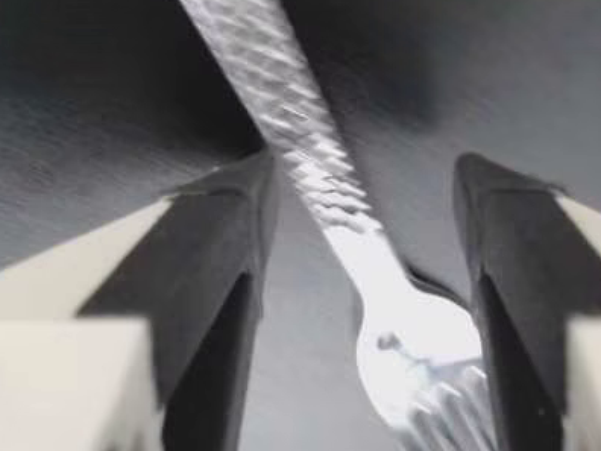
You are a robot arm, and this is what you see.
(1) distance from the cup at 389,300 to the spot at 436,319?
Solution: Not in the image.
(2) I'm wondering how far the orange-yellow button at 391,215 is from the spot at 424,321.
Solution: Can't see any orange-yellow button.
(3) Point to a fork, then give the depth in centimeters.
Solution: 295,126, 16.7 cm
